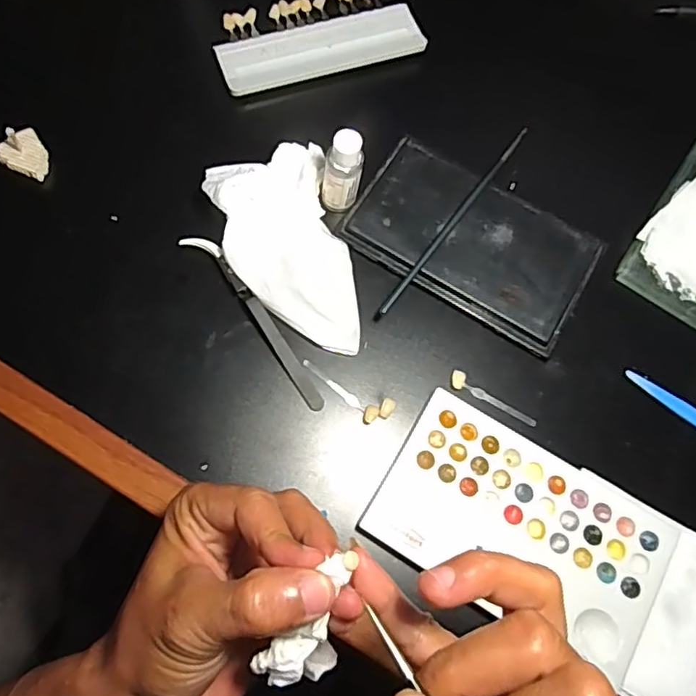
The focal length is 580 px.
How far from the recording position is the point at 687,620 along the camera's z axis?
0.32 metres

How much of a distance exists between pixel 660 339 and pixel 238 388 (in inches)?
10.51

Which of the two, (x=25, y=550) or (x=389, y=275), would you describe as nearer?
(x=389, y=275)

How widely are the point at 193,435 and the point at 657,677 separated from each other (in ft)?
0.90

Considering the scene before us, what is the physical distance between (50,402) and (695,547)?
1.219 ft

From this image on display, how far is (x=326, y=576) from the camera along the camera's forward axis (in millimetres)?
212

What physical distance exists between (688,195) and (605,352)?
0.12m

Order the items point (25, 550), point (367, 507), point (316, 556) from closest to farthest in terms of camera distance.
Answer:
point (316, 556) → point (367, 507) → point (25, 550)

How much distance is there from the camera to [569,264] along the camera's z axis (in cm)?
37.6

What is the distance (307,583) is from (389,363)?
0.17 metres

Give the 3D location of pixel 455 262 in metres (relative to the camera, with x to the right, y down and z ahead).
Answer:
(0.066, -0.054, 0.369)

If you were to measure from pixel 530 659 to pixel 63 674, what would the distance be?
7.78 inches

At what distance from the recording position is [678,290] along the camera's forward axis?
384mm

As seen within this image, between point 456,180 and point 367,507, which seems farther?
point 456,180

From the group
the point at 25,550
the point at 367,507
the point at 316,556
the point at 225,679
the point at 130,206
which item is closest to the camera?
the point at 316,556

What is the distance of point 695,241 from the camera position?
0.39 meters

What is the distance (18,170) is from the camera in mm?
363

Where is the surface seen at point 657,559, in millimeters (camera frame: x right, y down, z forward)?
(165, 114, 328)

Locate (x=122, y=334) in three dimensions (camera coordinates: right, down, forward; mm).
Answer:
(-139, -8, 345)

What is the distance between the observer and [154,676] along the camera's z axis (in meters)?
0.22

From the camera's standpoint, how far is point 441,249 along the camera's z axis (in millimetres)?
371

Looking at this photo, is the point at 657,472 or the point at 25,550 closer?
the point at 657,472

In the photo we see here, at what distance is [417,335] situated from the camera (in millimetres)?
367
